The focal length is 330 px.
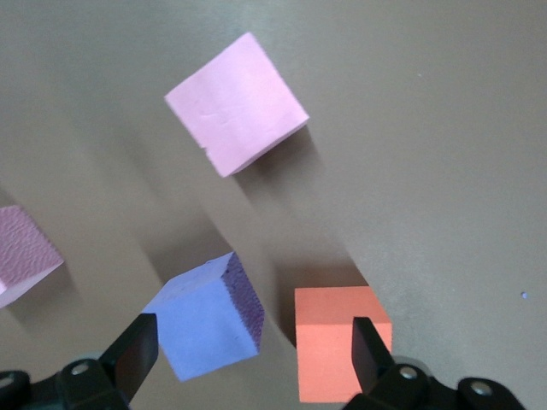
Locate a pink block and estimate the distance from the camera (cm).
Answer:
(235, 102), 19.4 cm

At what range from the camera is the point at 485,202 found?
0.255 m

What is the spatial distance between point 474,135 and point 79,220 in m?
0.322

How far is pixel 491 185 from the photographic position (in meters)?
0.252

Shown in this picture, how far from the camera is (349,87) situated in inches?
9.66

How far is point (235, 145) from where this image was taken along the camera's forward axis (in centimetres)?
19.9

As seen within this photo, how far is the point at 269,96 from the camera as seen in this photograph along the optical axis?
0.193 metres

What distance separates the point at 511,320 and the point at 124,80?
0.365m

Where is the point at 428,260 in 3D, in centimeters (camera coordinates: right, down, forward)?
(12.3, 4.2, 26.5)

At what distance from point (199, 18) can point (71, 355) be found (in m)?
0.308

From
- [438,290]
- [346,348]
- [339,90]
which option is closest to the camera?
[346,348]

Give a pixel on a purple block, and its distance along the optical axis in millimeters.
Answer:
(205, 329), 222 millimeters

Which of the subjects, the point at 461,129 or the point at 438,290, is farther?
the point at 438,290

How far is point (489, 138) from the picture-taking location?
0.808 feet

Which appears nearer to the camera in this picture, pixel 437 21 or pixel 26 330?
pixel 437 21

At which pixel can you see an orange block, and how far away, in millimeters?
(329,337), 218 millimeters

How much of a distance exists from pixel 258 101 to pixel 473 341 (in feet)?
0.855

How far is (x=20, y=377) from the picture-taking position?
0.325 feet

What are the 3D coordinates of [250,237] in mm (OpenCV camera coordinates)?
(-21, 24, 270)

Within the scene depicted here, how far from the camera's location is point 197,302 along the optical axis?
0.720 ft
